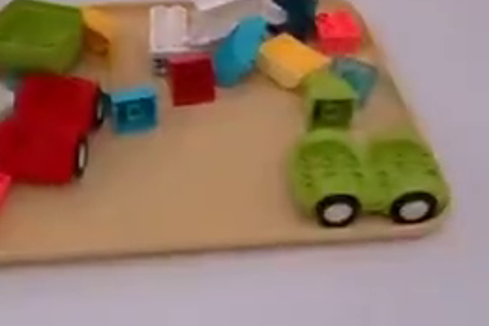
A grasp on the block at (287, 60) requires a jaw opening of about 1.8 in.
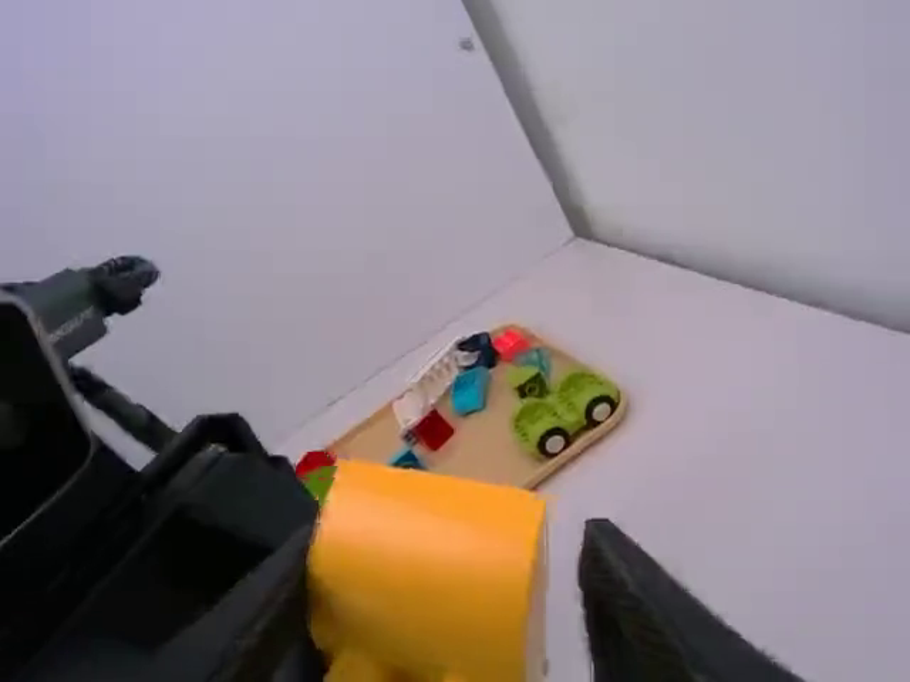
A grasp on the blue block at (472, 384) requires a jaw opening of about 1.6 in.
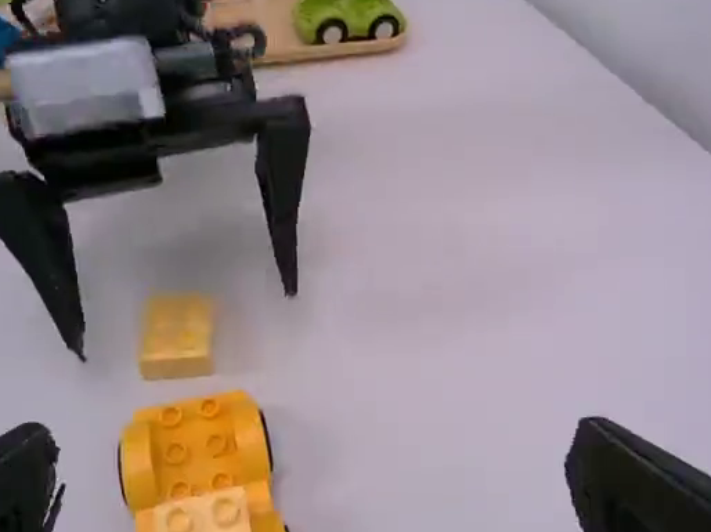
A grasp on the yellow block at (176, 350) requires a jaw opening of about 1.2 in.
